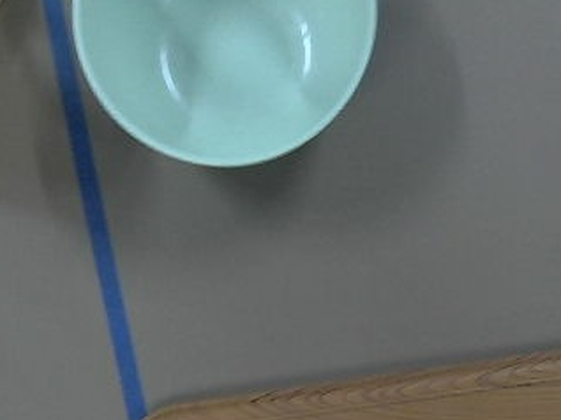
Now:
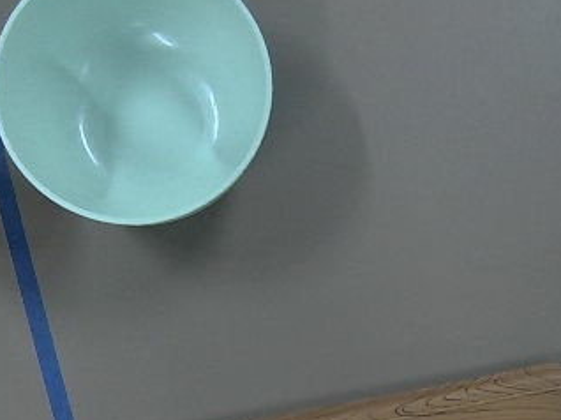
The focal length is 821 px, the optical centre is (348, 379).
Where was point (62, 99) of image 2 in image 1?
[143, 27]
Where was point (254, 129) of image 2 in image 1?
[351, 70]
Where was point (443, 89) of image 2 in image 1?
[549, 37]
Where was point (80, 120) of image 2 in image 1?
[162, 50]
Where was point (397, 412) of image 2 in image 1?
[480, 382]
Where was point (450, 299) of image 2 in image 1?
[542, 265]
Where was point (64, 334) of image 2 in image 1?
[132, 280]
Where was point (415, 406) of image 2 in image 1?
[499, 377]
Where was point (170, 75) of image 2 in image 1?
[258, 6]
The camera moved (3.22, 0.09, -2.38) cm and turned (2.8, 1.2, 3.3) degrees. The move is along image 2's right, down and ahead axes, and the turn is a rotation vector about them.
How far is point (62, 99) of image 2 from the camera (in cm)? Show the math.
Match in image 1: (143, 27)
Lens distortion: small
Corrected for the turn = (143, 27) rotated by (-2.8, -1.2, -3.3) degrees = (110, 84)
Parallax in x = 110 − 62 = 48 px
Pixels from centre = 110 − 348 = -238 px
Depth = (focal length × move right − pixels from centre × move ahead) ÷ parallax = (821 × 3.22 − (-238) × (-2.38)) ÷ 48 = (2643.62 − 566.44) ÷ 48 = 2077.18 ÷ 48 = 43.3 cm
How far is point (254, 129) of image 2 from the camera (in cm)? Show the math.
Match in image 1: (351, 70)
Lens distortion: small
Corrected for the turn = (351, 70) rotated by (-2.8, -1.2, -3.3) degrees = (318, 116)
Parallax in x = 318 − 254 = 64 px
Pixels from centre = 318 − 348 = -30 px
Depth = (focal length × move right − pixels from centre × move ahead) ÷ parallax = (821 × 3.22 − (-30) × (-2.38)) ÷ 64 = (2643.62 − 71.4) ÷ 64 = 2572.22 ÷ 64 = 40.2 cm
